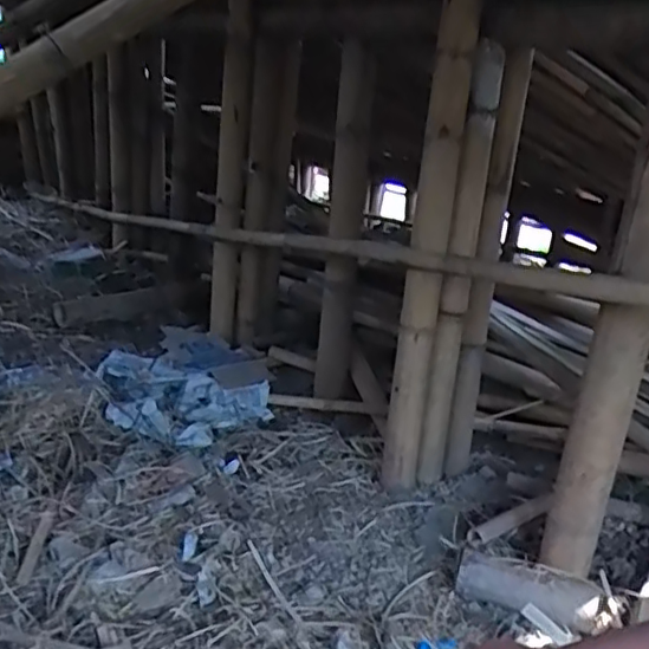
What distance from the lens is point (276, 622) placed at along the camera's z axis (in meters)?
1.259

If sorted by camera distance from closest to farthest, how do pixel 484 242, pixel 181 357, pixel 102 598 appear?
pixel 102 598
pixel 484 242
pixel 181 357

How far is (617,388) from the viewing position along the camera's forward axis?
1.296 meters

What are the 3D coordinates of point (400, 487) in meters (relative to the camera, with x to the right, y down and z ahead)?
(0.183, 0.395, 1.708)

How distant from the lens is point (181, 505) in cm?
152.1

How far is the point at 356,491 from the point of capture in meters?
1.669

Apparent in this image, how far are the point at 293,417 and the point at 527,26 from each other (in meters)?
1.149

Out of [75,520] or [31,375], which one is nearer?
[75,520]

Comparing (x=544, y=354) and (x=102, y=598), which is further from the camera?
(x=544, y=354)

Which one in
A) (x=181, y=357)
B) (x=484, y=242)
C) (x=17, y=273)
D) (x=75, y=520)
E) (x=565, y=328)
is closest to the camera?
(x=75, y=520)

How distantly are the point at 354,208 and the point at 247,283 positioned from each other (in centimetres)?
48.2

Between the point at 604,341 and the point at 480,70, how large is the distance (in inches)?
23.76

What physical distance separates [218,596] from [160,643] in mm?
152

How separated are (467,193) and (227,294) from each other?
1049mm

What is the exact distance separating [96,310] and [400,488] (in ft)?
3.794

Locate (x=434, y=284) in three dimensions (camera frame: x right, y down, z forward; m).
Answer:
(0.243, -0.089, 1.549)

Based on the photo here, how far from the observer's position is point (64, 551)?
133.9cm

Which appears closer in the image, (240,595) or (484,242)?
(240,595)

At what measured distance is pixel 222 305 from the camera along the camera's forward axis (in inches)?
91.79

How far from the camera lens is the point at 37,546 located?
132.7cm

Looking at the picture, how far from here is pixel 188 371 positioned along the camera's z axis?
2.056 m

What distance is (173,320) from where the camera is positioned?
7.831ft

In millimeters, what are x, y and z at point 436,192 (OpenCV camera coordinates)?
(242, -286, 1512)
